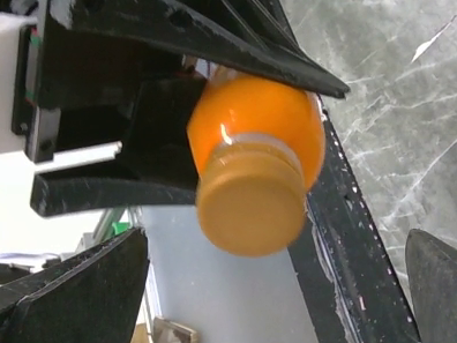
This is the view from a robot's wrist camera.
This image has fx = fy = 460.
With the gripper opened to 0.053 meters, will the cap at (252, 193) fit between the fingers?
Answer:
Yes
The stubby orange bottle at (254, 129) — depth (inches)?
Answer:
7.1
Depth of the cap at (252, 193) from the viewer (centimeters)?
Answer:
15.7
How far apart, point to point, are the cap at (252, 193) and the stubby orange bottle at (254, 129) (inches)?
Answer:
1.3
